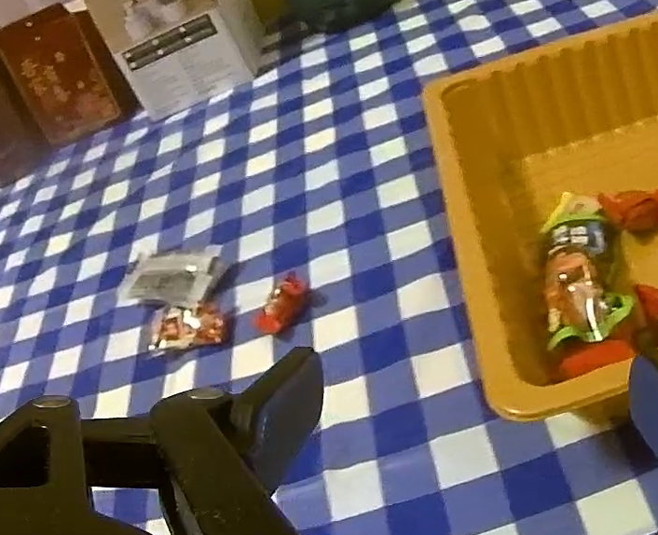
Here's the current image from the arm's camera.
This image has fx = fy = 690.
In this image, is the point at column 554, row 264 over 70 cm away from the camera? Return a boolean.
false

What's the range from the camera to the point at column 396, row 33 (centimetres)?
68.4 cm

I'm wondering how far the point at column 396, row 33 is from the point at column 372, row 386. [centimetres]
43.8 cm

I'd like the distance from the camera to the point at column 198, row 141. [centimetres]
67.4 cm

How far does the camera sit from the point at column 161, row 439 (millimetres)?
88 mm

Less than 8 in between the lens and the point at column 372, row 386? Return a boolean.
false

